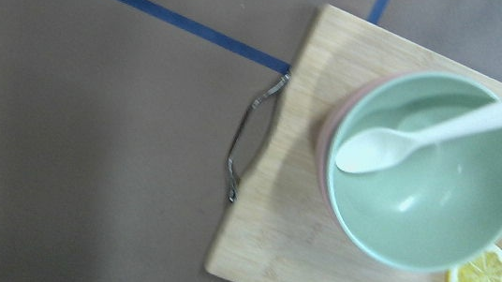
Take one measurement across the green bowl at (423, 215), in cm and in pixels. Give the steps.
Real span ≈ 13.1 cm
Edges: (413, 73), (413, 270)
Apparent span = 270 − 73 = 197 px
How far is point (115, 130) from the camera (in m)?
0.343
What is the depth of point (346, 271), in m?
0.362
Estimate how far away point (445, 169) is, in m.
0.329
